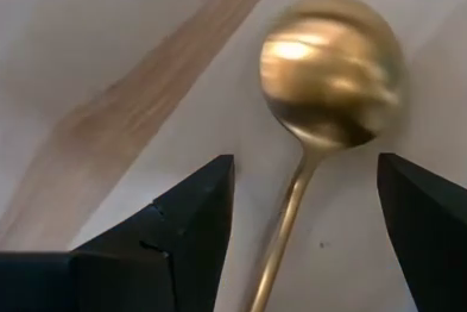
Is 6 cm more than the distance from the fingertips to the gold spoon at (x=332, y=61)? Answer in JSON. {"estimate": true}
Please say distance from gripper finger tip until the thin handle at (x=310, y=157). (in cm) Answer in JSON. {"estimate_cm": 0.4}
